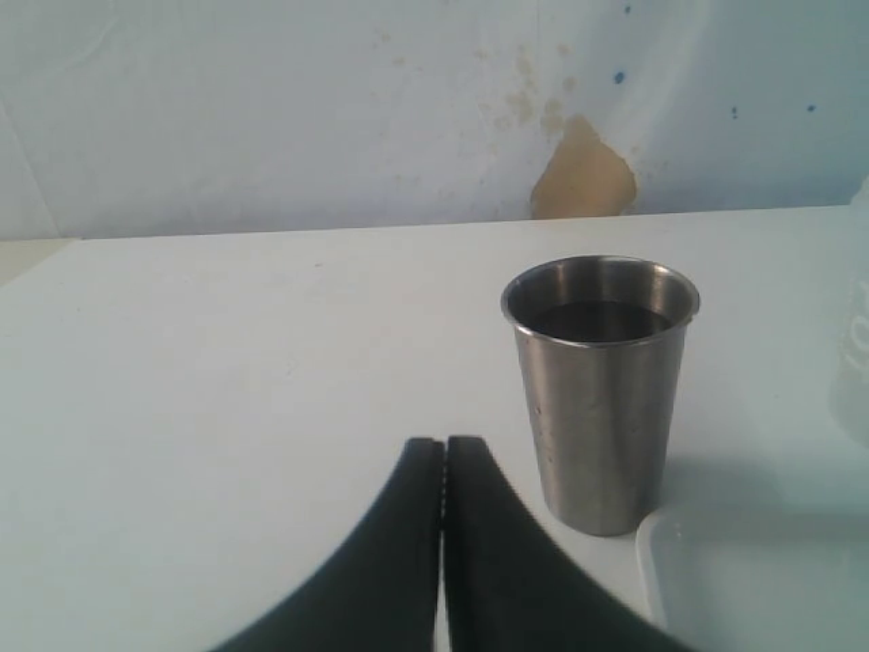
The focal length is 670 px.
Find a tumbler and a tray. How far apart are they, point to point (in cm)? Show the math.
Tumbler: pixel (600, 394), depth ≈ 29.3 cm
Tray: pixel (733, 586), depth ≈ 31.2 cm
Difference in the image plane ≈ 11.2 cm
Depth difference = 31.2 - 29.3 = 1.9 cm
Distance = √(difference in the image plane² + depth difference²) = √(11.2² + 1.9²) = 11.4 cm
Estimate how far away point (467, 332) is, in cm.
54.4
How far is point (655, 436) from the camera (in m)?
0.318
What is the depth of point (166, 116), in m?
0.780
